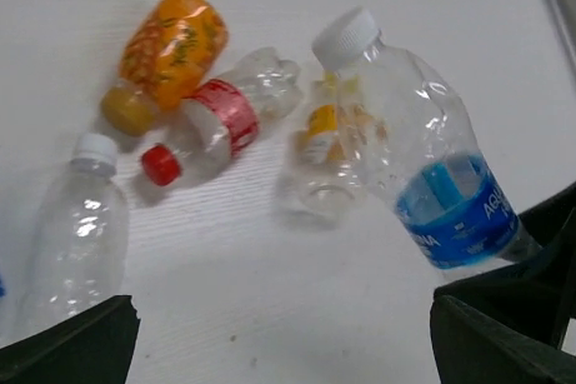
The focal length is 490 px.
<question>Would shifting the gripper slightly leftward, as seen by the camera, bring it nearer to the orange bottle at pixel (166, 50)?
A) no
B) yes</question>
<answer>B)</answer>
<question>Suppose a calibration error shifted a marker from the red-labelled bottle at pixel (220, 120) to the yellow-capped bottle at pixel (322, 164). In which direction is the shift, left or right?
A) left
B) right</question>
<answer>B)</answer>
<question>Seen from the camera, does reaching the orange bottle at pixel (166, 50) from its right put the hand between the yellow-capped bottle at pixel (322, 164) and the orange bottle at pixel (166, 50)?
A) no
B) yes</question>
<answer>B)</answer>
